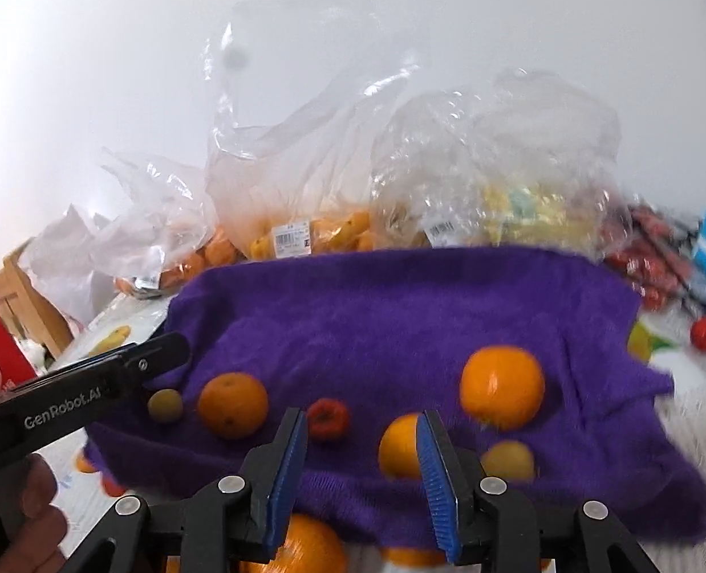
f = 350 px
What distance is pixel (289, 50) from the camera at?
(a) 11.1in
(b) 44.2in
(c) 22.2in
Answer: (a) 11.1in
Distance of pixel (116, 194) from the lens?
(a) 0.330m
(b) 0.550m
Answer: (b) 0.550m
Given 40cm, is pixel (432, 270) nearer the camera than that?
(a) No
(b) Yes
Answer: (b) Yes
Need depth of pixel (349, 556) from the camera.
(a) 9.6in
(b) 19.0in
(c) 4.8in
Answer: (c) 4.8in
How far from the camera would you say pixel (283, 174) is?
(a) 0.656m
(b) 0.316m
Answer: (b) 0.316m
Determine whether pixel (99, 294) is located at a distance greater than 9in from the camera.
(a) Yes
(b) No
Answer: (a) Yes
